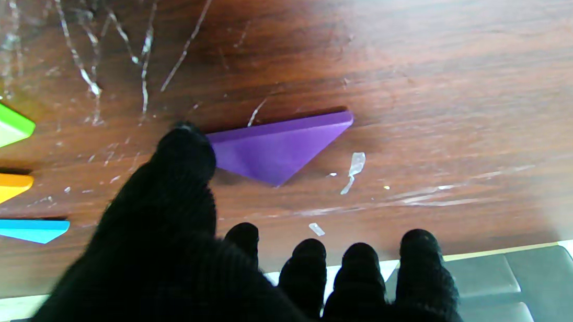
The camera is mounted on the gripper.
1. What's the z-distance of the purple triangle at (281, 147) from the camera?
Roughly 16.1 centimetres.
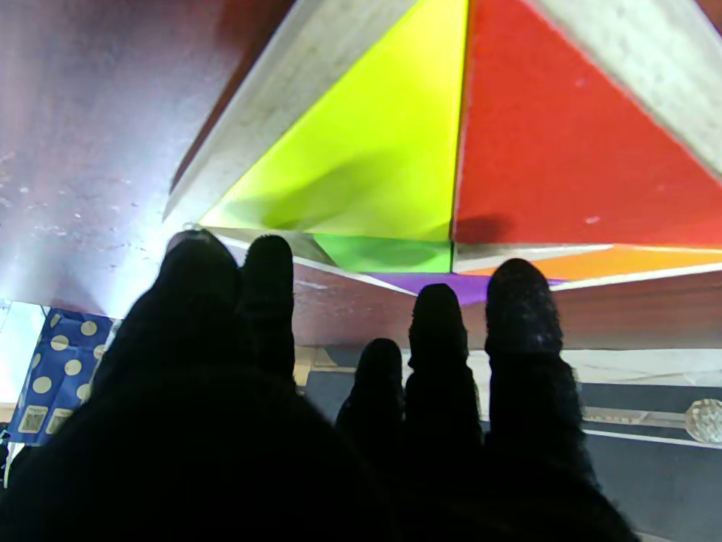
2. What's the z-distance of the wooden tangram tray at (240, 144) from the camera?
Roughly 9.6 centimetres.
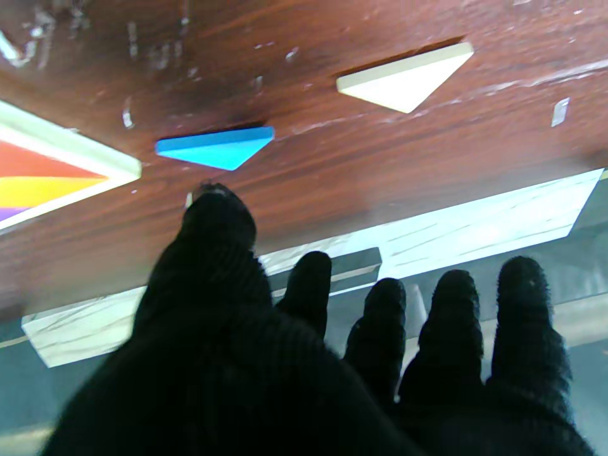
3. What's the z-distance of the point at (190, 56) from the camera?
Roughly 15.5 centimetres.
